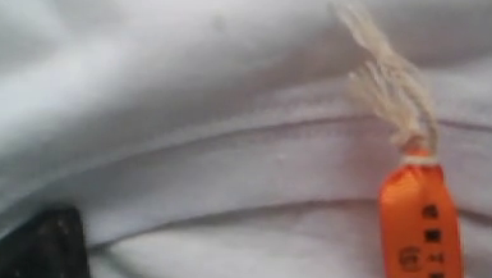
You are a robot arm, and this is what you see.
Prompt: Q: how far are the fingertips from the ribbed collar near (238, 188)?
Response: About 0.021 meters from the ribbed collar near (238, 188).

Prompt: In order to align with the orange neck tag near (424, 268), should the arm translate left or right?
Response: Looks like right.

